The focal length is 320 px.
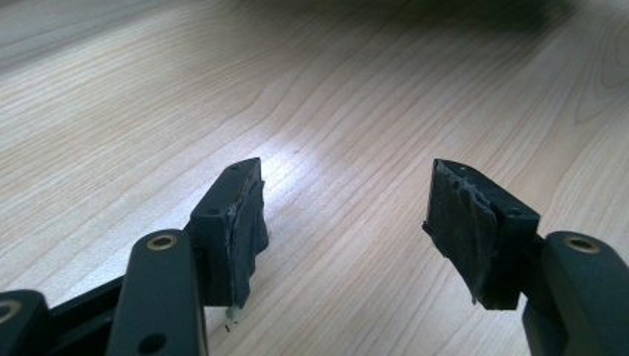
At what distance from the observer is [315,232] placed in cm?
13.7

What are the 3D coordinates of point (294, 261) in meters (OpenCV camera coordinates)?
(-0.008, 0.034, 0.130)

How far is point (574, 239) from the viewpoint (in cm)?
6.6

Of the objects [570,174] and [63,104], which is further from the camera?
[570,174]

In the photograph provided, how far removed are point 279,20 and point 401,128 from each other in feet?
0.29

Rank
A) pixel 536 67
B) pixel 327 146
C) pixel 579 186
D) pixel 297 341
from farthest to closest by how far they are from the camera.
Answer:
1. pixel 536 67
2. pixel 579 186
3. pixel 327 146
4. pixel 297 341

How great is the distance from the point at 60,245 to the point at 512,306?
14.5 cm

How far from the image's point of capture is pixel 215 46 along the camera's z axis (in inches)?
6.36

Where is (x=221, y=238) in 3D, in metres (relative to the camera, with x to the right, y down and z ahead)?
(-0.020, 0.013, 0.070)

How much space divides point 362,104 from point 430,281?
0.09 metres

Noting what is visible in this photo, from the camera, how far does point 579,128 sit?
192 mm

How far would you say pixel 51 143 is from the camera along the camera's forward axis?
129 mm

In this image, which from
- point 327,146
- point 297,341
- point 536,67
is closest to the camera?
point 297,341

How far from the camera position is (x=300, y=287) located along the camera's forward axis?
0.418 ft

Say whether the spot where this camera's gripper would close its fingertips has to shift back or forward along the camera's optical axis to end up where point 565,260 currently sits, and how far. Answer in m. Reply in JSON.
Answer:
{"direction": "back", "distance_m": 0.051}

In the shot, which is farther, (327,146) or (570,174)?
(570,174)

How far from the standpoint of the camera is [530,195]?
16.6 centimetres

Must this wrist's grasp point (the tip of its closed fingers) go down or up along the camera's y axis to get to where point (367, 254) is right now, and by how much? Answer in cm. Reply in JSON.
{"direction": "down", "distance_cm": 3.1}

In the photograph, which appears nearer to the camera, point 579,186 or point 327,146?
point 327,146

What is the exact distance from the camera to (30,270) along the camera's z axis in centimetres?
11.2

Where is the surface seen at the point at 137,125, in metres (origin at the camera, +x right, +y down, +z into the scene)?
(-0.077, -0.023, 0.138)

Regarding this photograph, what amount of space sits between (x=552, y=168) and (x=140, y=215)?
0.21 m

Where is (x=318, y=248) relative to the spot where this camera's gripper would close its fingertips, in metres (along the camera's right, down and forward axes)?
(-0.008, 0.027, 0.023)

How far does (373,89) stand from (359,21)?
0.05 meters

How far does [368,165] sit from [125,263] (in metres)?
0.11

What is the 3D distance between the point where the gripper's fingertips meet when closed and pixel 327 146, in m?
0.04

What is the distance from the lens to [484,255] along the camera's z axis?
0.241 feet
